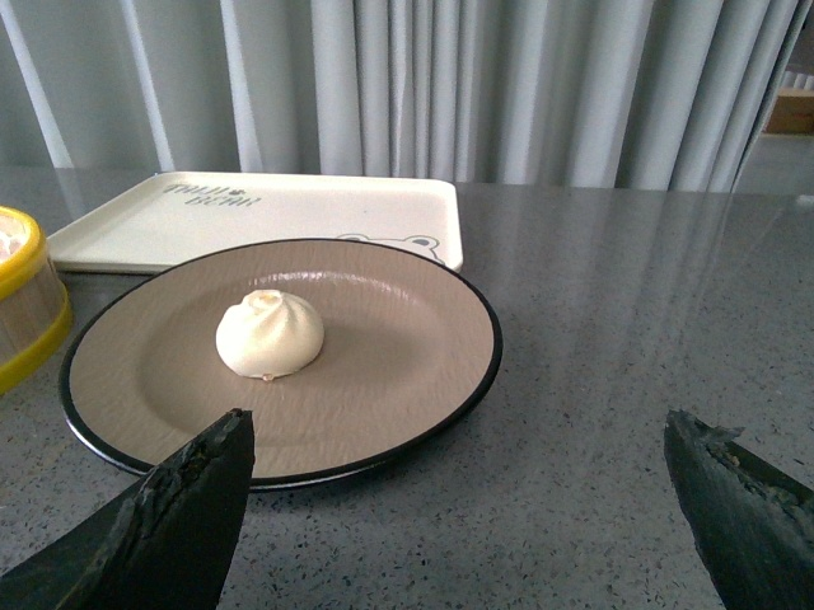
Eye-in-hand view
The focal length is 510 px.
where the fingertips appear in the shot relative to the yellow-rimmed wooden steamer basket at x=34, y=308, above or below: below
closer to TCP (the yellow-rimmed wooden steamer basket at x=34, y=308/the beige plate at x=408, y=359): beige plate
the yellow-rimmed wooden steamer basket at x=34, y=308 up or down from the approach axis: down
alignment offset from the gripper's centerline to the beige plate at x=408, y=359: left by 0.8 cm, down by 10.0 cm
